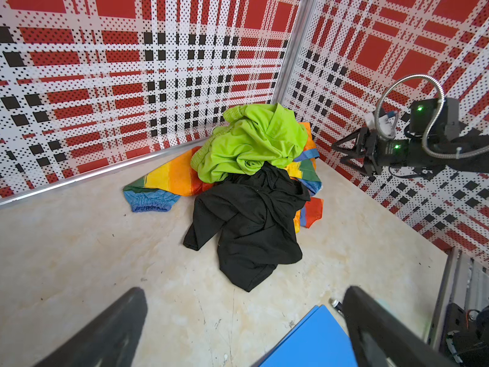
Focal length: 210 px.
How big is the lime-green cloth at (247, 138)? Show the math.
Physical span ≈ 27.4 cm
Endpoints: (199, 149), (304, 127)
Apparent span = √((304 − 199)² + (149 − 127)²) = 107 px
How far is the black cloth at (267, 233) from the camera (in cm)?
44.0
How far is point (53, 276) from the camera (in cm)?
35.0
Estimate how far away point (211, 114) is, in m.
0.716
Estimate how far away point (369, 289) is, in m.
0.462
